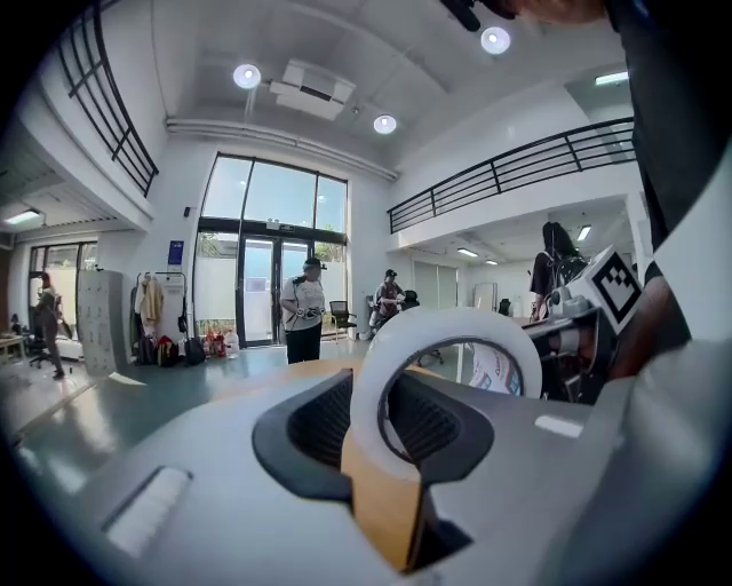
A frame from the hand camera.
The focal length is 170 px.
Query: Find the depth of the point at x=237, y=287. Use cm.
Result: 285.0 cm
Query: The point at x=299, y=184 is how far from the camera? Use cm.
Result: 352.3 cm
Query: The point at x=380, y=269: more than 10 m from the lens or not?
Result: no
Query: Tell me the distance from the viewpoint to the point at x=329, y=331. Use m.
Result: 3.891 m
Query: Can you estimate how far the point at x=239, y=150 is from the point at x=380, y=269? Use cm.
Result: 432.4 cm
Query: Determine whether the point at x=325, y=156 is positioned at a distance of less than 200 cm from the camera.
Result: no
